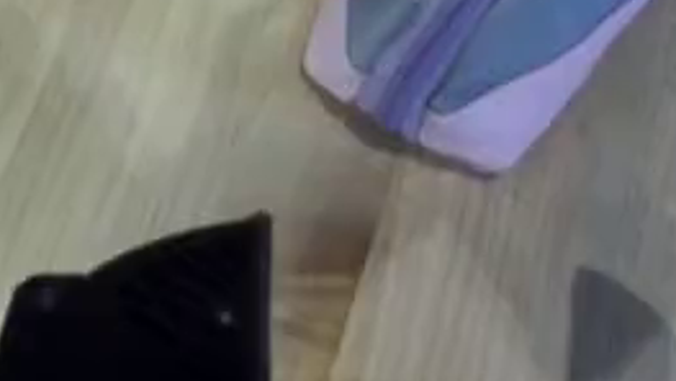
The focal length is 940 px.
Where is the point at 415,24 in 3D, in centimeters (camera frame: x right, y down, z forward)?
(1.9, -4.2, 23.6)

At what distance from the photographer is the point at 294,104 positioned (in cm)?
27.9

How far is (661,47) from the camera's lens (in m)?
0.303

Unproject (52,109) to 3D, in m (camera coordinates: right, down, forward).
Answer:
(-0.083, -0.024, 0.268)

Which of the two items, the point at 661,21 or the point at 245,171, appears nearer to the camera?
the point at 245,171

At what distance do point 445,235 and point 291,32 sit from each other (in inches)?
3.04

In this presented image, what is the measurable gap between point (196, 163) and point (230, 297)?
0.467 ft

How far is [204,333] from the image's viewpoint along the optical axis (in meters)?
0.124

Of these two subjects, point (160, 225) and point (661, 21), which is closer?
point (160, 225)

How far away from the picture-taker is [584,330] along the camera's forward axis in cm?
27.2

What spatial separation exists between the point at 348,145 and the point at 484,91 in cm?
4.8

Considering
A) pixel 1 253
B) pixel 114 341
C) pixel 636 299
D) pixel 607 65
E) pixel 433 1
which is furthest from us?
pixel 607 65

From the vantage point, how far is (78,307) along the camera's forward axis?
0.417ft

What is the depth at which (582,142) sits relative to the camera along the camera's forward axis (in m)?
0.289

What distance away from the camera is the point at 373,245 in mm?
270

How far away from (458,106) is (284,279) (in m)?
0.068

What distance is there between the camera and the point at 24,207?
258 millimetres

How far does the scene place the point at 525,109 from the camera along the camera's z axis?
26.2cm

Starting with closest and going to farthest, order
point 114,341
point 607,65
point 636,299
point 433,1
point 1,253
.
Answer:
point 114,341 → point 433,1 → point 1,253 → point 636,299 → point 607,65

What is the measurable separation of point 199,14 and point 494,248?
11.3cm

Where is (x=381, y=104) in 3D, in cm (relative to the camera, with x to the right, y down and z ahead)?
(1.2, -2.3, 25.4)

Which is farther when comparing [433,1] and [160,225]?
[160,225]

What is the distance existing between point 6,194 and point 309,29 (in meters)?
0.103
